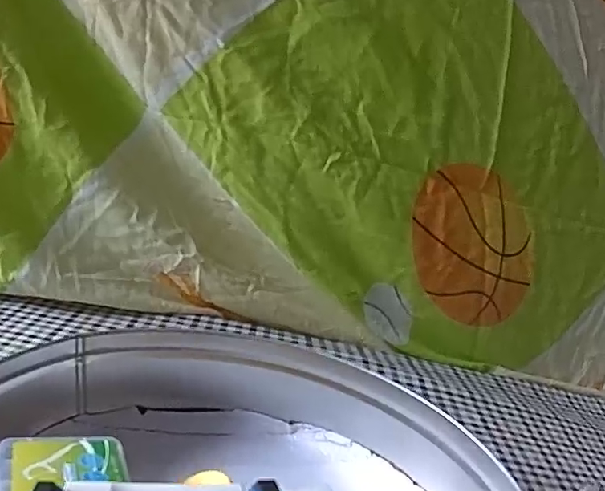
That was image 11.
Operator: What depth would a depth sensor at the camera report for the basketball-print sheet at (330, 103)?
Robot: 0.426 m.
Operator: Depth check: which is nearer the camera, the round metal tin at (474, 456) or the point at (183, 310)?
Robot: The round metal tin at (474, 456).
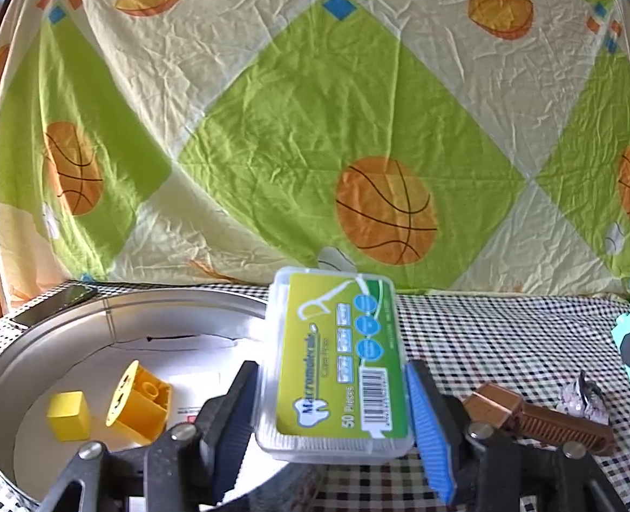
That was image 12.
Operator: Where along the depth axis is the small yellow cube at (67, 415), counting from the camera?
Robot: 0.164 m.
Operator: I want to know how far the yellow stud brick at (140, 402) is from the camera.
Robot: 0.177 m.
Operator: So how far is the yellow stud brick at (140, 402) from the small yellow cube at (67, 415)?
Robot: 0.066 m.
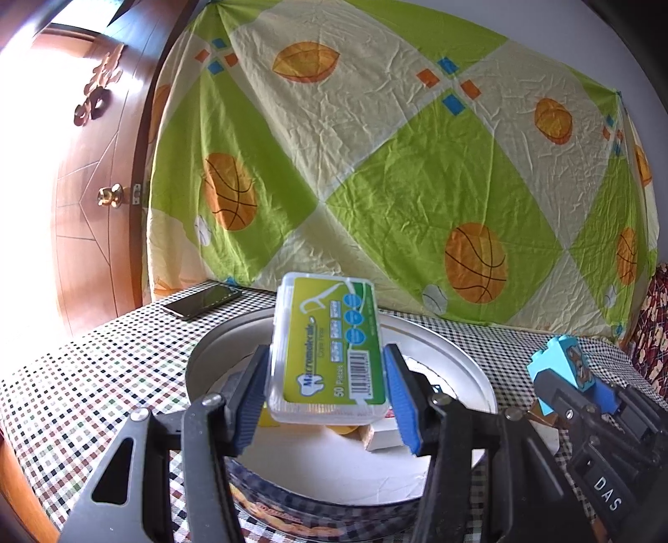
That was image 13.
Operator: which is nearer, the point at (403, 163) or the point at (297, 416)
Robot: The point at (297, 416).
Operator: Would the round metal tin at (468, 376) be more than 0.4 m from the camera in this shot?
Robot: No.
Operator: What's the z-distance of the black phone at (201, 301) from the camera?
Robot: 0.434 m.
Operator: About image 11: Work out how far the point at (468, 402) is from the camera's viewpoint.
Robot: 0.437 m.
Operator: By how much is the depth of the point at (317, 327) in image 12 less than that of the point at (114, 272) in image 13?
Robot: 0.432 m.
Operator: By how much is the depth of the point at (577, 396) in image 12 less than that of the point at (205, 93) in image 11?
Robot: 0.214 m.
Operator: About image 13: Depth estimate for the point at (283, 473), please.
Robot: 0.152 m.
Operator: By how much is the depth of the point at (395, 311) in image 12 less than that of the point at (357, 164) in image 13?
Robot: 0.293 m.
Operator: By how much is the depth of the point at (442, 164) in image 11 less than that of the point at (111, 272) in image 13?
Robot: 0.106 m.
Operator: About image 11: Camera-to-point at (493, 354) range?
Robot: 0.520 m.
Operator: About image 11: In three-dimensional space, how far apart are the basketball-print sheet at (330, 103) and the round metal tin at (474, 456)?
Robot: 0.307 m.
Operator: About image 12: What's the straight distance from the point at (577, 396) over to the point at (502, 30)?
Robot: 0.529 m.
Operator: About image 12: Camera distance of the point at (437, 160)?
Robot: 0.440 m.
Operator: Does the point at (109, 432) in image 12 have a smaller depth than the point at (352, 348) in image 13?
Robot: No.
